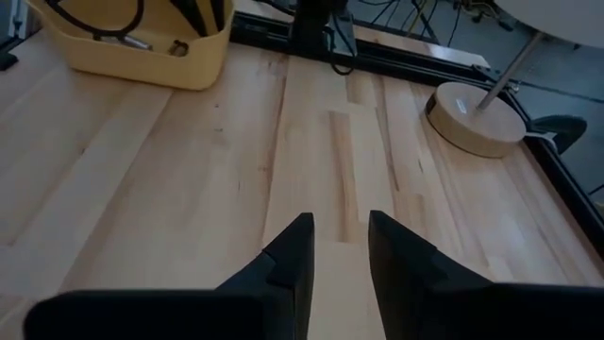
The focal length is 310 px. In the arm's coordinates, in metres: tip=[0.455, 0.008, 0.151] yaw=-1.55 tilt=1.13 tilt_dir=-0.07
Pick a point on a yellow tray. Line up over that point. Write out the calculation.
Yellow tray: at (190, 72)
Spot straight below the gripper: below the image
Offset right in the image ≈ -0.127 m
Offset up in the image ≈ 0.282 m
Image right, in the arm's axes = (cos(yaw), sin(yaw)) = (cos(-1.55), sin(-1.55)) = (0.021, -1.000)
Image up, in the arm's axes = (-sin(yaw), cos(yaw)) = (1.000, 0.021)
Move = offset right * image right + offset up * image up = -0.127 * (0.021, -1.000) + 0.282 * (1.000, 0.021) = (0.279, 0.133) m
New position = tip + move = (0.455, 0.008) + (0.279, 0.133) = (0.734, 0.141) m
Distance to move = sqrt(0.279^2 + 0.133^2) = 0.309 m
Lined up before moving (within 0.02 m)? 0.309 >= 0.02, so no
